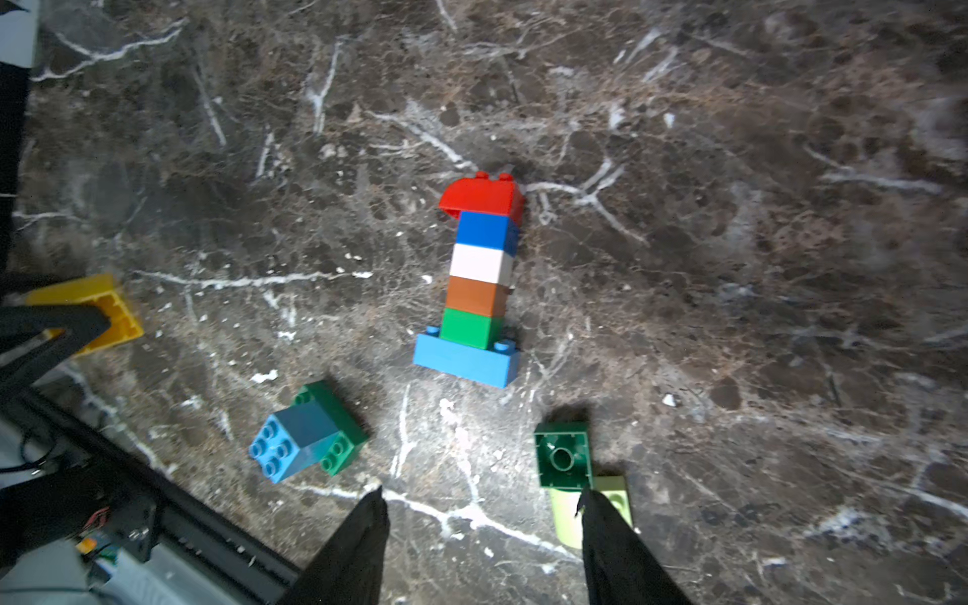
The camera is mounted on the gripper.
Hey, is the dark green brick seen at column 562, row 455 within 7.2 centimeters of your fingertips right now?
No
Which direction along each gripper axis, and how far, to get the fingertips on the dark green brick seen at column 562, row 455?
Right 5.0 centimeters; down 8.1 centimeters; forward 8.9 centimeters
